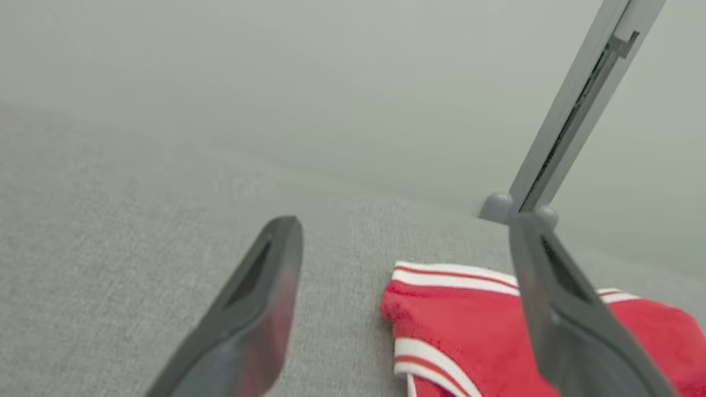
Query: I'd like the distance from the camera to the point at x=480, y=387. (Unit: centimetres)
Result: 22.6 cm
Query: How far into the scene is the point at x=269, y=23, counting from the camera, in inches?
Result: 26.3 in
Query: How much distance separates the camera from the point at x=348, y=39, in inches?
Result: 26.3 in
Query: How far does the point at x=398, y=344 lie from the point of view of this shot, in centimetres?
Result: 24.8 cm
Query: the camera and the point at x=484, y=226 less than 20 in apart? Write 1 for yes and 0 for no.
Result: 1
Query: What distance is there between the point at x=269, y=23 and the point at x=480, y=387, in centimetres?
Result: 55.6 cm
